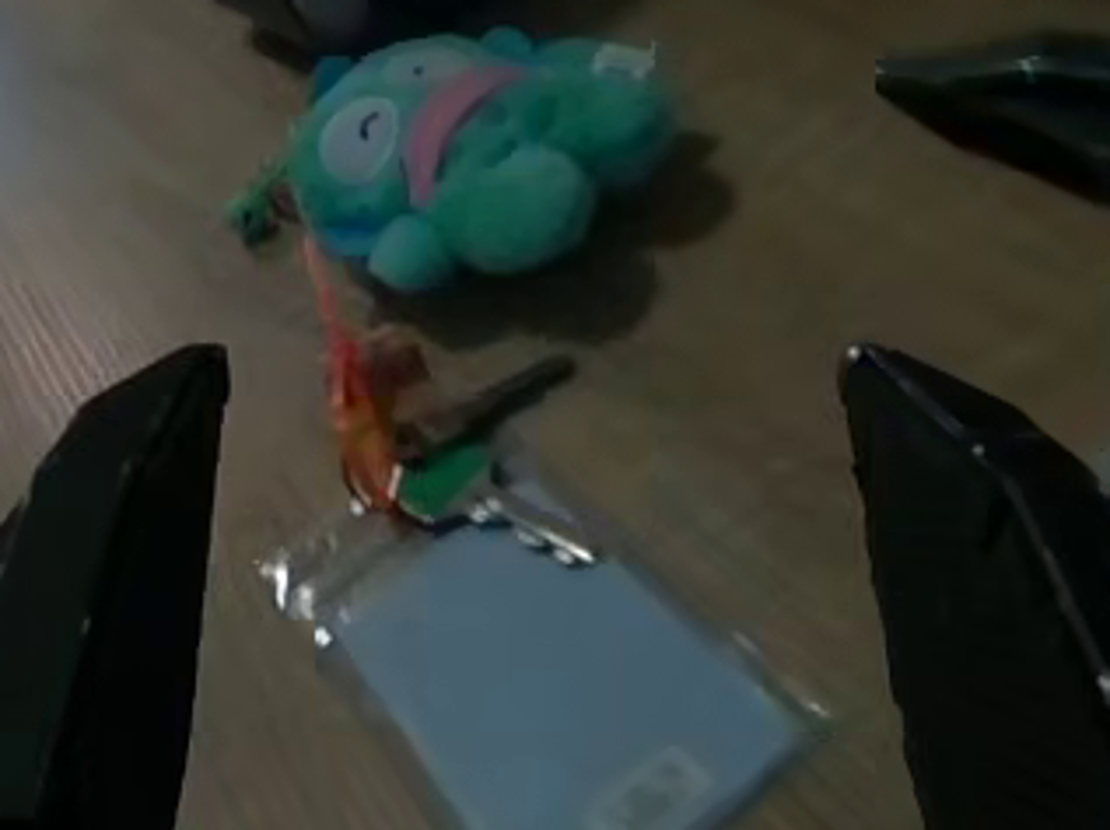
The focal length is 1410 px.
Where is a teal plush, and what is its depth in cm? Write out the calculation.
Position in the image: (446, 155)
Endpoints: (293, 187), (675, 119)
Size in the image = √((675 - 293)² + (187 - 119)²) = 388 px
Actual size ≈ 10.2 cm
Depth = focal length · actual size / size in the image = 1410 · 10.2 / 388 = 37.1 cm
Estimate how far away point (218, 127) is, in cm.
46.8
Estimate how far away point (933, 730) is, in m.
0.091
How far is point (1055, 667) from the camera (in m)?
0.074
